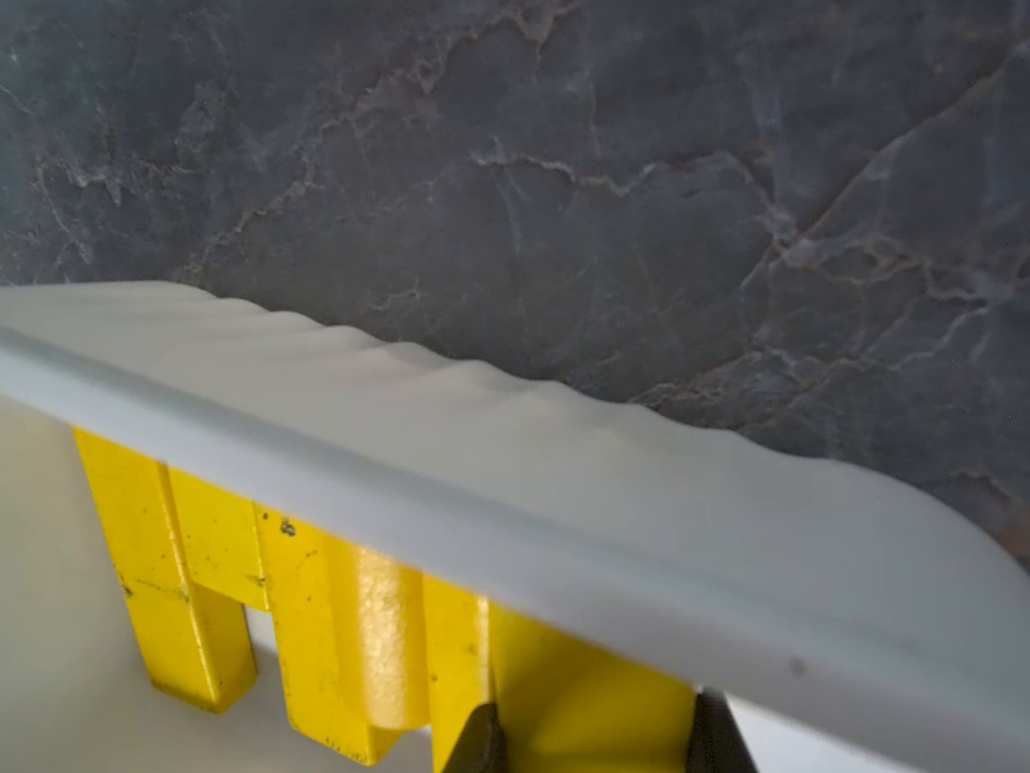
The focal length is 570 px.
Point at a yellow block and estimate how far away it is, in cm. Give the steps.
Pixel: (593, 713)
Edges: (507, 735), (684, 757)
Span in the image = √((684 - 507)² + (757 - 735)²) = 178 px
Physical span ≈ 2.7 cm
Depth = focal length × physical span / span in the image = 570 × 2.7 / 178 = 8.6 cm
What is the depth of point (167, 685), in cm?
18.0
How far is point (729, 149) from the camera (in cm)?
8.9
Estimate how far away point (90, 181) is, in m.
0.151
